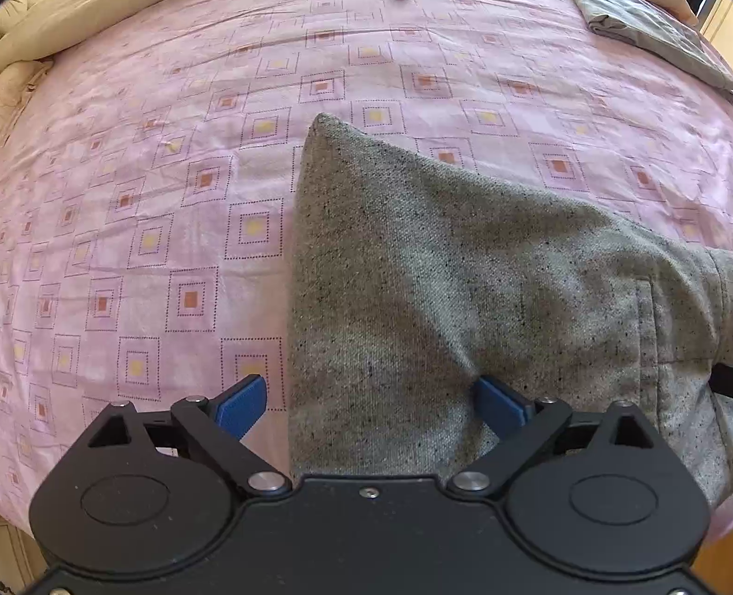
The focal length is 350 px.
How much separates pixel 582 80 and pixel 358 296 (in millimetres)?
295

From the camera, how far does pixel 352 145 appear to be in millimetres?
152

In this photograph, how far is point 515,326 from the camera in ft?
0.428

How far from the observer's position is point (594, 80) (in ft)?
0.733

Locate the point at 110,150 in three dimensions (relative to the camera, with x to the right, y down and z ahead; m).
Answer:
(-0.238, -0.137, 0.234)

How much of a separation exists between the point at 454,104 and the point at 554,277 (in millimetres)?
156

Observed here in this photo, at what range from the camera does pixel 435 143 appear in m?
0.204

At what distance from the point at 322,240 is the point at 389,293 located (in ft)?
0.128

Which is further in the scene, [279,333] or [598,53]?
[598,53]

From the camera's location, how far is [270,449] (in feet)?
0.517

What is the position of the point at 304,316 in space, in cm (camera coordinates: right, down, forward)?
(-2.6, 0.8, 14.1)

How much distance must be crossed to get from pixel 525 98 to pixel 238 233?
0.762 feet

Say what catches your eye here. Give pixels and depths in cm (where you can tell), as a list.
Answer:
- beige duvet [17,45]
- folded olive-grey garment [666,41]
- pink patterned bedsheet [157,190]: 21.0 cm

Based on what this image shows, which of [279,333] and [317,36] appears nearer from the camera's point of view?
[279,333]

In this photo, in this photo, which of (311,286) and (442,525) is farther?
(311,286)

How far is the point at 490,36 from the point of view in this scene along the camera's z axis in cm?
24.6

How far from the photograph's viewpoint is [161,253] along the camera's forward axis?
195mm

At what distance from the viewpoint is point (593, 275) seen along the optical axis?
0.128 meters
